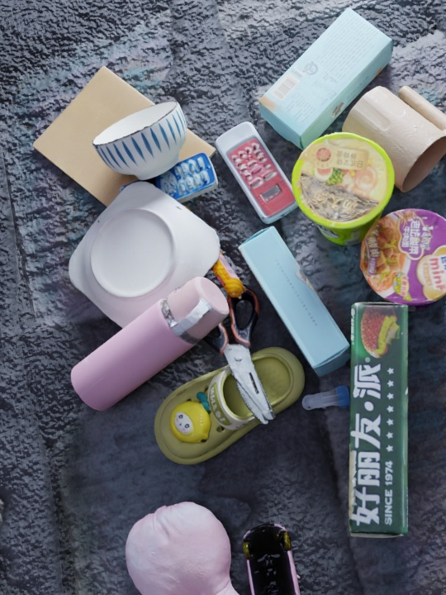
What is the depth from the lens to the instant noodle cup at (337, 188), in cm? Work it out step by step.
Opposite edges: (343, 132), (343, 245)
True span across the view ≈ 13.2 cm
Span in pixels = 245 − 132 = 113 px
Focal length ≈ 760 px
Depth = focal length × true span / span in pixels = 760 × 13.2 / 113 = 88.8 cm
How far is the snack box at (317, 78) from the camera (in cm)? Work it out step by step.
Opposite edges: (376, 26), (275, 131)
True span across the view ≈ 18.3 cm
Span in pixels = √((376 − 275)² + (131 − 26)²) = 146 px
Depth = focal length × true span / span in pixels = 760 × 18.3 / 146 = 95.3 cm
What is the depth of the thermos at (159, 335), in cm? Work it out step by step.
Opposite edges: (80, 398), (219, 289)
True span across the view ≈ 20.1 cm
Span in pixels = √((219 − 80)² + (398 − 289)²) = 177 px
Depth = focal length × true span / span in pixels = 760 × 20.1 / 177 = 86.3 cm
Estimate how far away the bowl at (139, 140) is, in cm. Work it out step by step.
Opposite edges: (101, 159), (185, 116)
True span across the view ≈ 11.7 cm
Span in pixels = √((185 − 101)² + (159 − 116)²) = 94 px
Depth = focal length × true span / span in pixels = 760 × 11.7 / 94 = 94.6 cm
